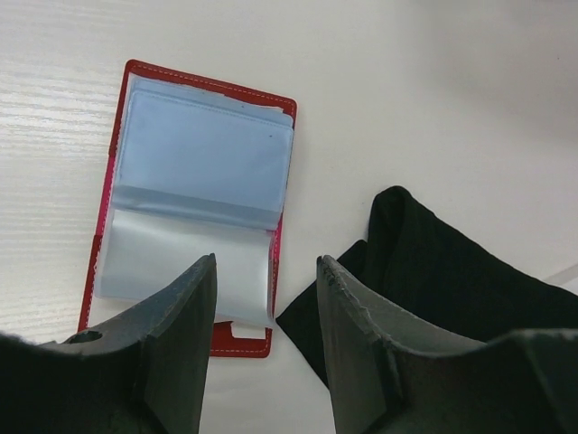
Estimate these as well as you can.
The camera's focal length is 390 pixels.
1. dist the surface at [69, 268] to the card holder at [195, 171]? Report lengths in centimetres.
around 8.3 centimetres
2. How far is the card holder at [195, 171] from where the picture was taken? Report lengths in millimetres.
around 215 millimetres
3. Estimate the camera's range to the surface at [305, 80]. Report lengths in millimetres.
around 262 millimetres
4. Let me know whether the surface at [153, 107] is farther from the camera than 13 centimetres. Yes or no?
yes
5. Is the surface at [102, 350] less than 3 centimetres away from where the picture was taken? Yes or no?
no
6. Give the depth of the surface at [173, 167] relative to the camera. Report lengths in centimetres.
around 21.1 centimetres
